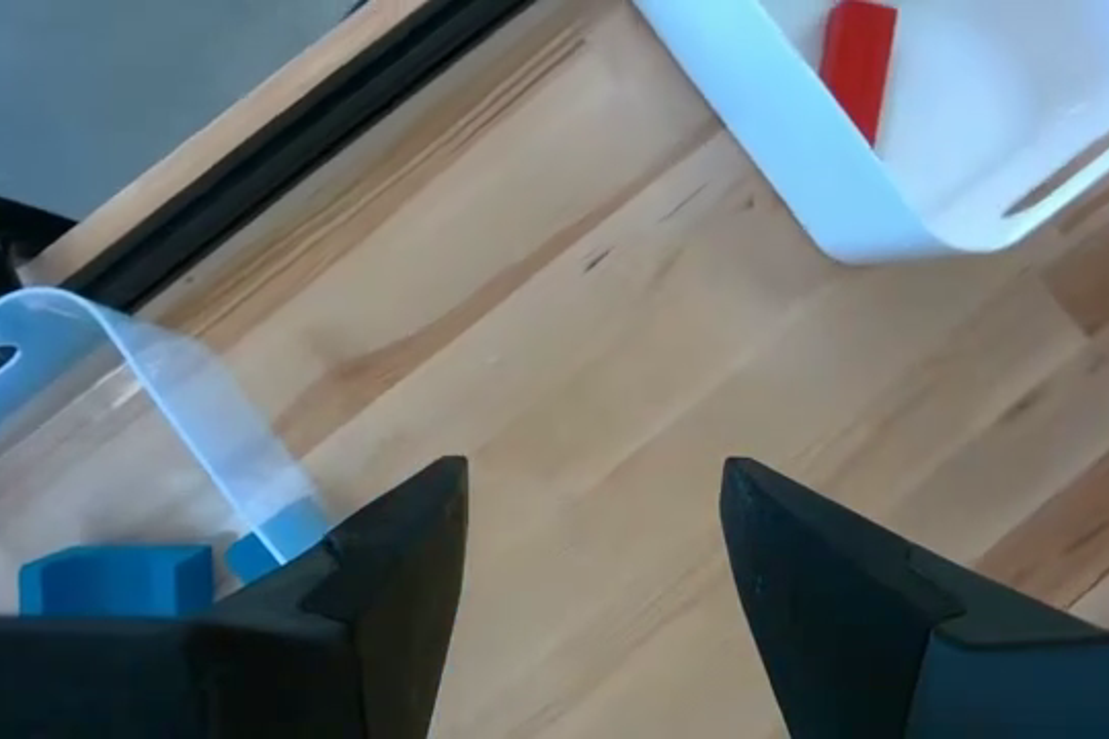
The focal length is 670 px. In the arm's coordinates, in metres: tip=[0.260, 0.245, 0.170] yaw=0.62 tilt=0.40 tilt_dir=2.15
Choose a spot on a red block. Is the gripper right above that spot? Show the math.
Red block: pixel (857, 52)
Going straight down, the gripper lands at: (562, 442)
Error right in the picture ≈ 0.127 m
Error up in the picture ≈ 0.165 m
Picture right, in the arm's axes = (cos(yaw), sin(yaw)) = (cos(0.62), sin(0.62)) = (0.814, 0.581)
Picture up, in the arm's axes = (-sin(yaw), cos(yaw)) = (-0.581, 0.814)
Move = error right · picture right + error up · picture up = 0.127 · (0.814, 0.581) + 0.165 · (-0.581, 0.814) = (0.008, 0.208) m
New position = tip + move = (0.260, 0.245) + (0.008, 0.208) = (0.268, 0.453) m
Distance to move = √(0.008² + 0.208²) = 0.208 m
Lined up (within 0.02 m)? 0.208 ≥ 0.02, so no
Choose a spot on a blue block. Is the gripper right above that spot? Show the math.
Blue block: pixel (91, 581)
Going straight down, the gripper lands at: (562, 442)
Error right in the picture ≈ -0.190 m
Error up in the picture ≈ -0.055 m
Picture right, in the arm's axes = (cos(yaw), sin(yaw)) = (cos(0.62), sin(0.62)) = (0.814, 0.581)
Picture up, in the arm's axes = (-sin(yaw), cos(yaw)) = (-0.581, 0.814)
Move = error right · picture right + error up · picture up = -0.190 · (0.814, 0.581) + (-0.055) · (-0.581, 0.814) = (-0.123, -0.155) m
New position = tip + move = (0.260, 0.245) + (-0.123, -0.155) = (0.137, 0.090) m
Distance to move = √((-0.123)² + (-0.155)²) = 0.198 m
Lined up (within 0.02 m)? 0.198 ≥ 0.02, so no
